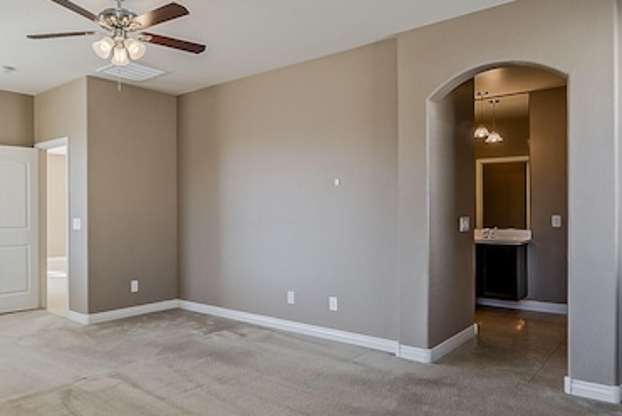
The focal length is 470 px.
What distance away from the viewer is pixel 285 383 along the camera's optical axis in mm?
3585

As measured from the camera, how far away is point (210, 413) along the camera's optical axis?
2953mm

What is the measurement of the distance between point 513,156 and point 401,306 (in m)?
4.54

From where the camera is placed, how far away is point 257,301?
5.46 metres

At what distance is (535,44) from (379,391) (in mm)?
2775

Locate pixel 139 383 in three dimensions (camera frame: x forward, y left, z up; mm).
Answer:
(3382, 1298, -1331)

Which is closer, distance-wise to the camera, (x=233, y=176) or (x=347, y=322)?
(x=347, y=322)

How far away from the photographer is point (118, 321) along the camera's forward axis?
525cm

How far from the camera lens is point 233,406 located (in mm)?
3083

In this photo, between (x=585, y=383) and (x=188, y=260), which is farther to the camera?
(x=188, y=260)

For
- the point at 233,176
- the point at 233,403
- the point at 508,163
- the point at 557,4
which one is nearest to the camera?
the point at 233,403

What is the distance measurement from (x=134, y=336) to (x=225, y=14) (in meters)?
3.23

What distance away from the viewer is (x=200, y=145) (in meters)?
6.04

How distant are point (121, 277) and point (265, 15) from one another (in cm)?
349

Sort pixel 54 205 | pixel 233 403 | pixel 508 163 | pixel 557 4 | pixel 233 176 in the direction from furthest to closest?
1. pixel 54 205
2. pixel 508 163
3. pixel 233 176
4. pixel 557 4
5. pixel 233 403

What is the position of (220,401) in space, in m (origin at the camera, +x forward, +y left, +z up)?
(3.15, 0.63, -1.33)

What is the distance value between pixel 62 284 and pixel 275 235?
4.87 m

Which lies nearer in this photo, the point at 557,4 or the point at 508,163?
the point at 557,4

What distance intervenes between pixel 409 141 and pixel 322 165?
1.00m

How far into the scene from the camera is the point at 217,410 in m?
3.01

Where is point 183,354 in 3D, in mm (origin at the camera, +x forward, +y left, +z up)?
(4124, 1164, -1336)

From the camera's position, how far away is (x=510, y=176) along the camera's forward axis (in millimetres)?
7888

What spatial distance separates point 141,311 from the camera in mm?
5666
